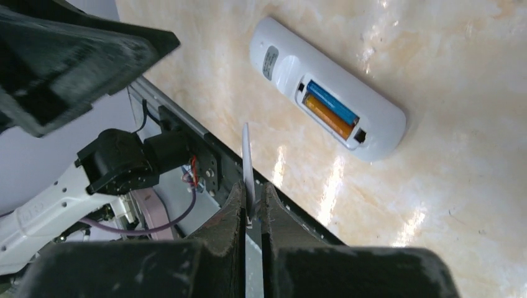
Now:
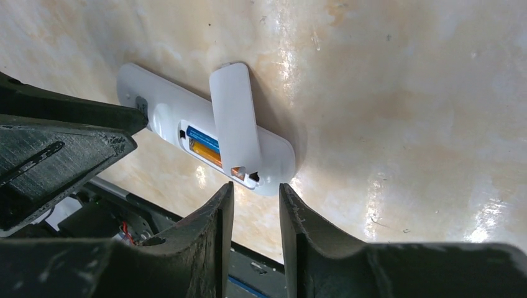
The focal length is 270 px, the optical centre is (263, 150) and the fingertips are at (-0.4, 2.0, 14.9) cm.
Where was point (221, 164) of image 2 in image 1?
[327, 120]
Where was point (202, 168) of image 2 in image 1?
[293, 125]
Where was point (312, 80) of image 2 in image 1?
[448, 66]
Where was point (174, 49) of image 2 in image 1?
[318, 10]
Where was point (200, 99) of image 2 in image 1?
[325, 58]
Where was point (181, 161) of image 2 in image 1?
[276, 113]
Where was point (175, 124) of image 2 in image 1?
[298, 76]
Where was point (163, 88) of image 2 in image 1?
[294, 42]
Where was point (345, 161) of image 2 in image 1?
[447, 149]
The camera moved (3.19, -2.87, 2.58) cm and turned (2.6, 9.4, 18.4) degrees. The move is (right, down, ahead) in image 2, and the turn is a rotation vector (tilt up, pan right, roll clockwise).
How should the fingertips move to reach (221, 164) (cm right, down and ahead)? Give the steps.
Match in image 1: (327, 120)
Lens distortion: small
With the camera's turn undone = (327, 120) rotated by (-2.6, -9.4, -18.4) degrees = (272, 121)
Disparity in x = 272 - 221 = 51 px
Pixels from centre = 272 - 263 = 9 px
Depth = (focal length * move right - pixels from centre * move ahead) / disparity = (270 * 3.19 - 9 * 2.58) / 51 = (861.3 - 23.22) / 51 = 838.08 / 51 = 16.4 cm
Right of the camera = (x - centre x) * depth / focal length = (221 - 263) * 16.4 / 270 = -2.6 cm
Down from the camera = (y - centre y) * depth / focal length = (164 - 150) * 16.4 / 270 = 0.9 cm
Offset = (right, down, depth) - fingertips = (-2.6, 0.9, 16.4) - (-0.4, 2.0, 14.9) = (-2.2, -1.1, 1.5) cm
Is that point where the fingertips would close? no
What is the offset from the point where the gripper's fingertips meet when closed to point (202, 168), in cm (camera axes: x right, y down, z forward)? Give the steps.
Match in image 1: (293, 125)
Lens distortion: small
With the camera's turn undone = (293, 125) rotated by (-2.6, -9.4, -18.4) degrees = (242, 136)
Disparity in x = 242 - 202 = 40 px
Pixels from centre = 242 - 263 = -21 px
Depth = (focal length * move right - pixels from centre * move ahead) / disparity = (270 * 3.19 - (-21) * 2.58) / 40 = (861.3 - (-54.18)) / 40 = 915.48 / 40 = 22.9 cm
Right of the camera = (x - centre x) * depth / focal length = (202 - 263) * 22.9 / 270 = -5.2 cm
Down from the camera = (y - centre y) * depth / focal length = (168 - 150) * 22.9 / 270 = 1.5 cm
Offset = (right, down, depth) - fingertips = (-5.2, 1.5, 22.9) - (-0.4, 2.0, 14.9) = (-4.8, -0.5, 8.0) cm
Is that point where the fingertips would close? no
